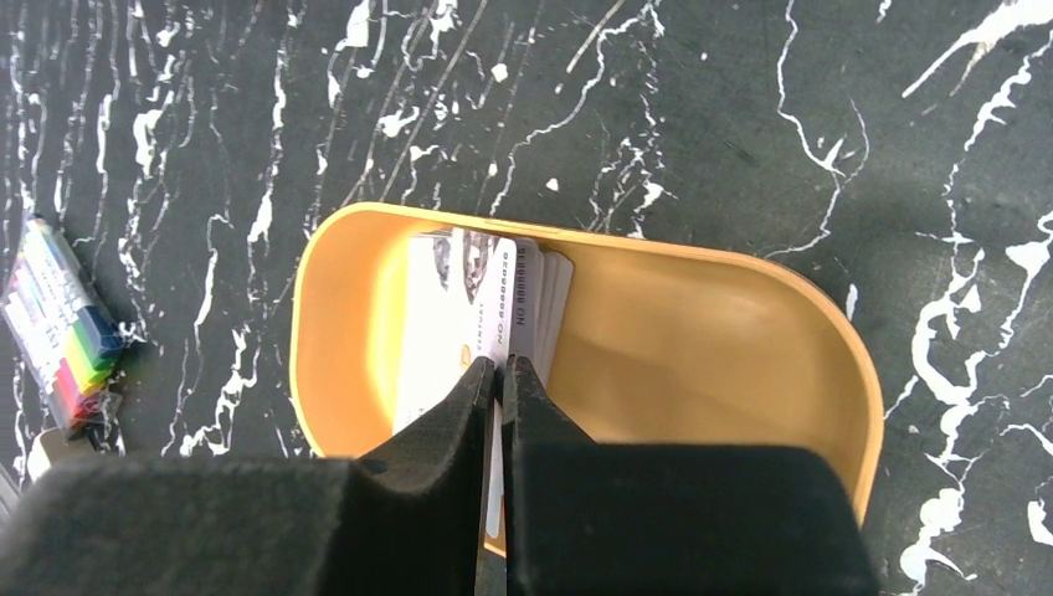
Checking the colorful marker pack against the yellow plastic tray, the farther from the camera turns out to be the colorful marker pack.
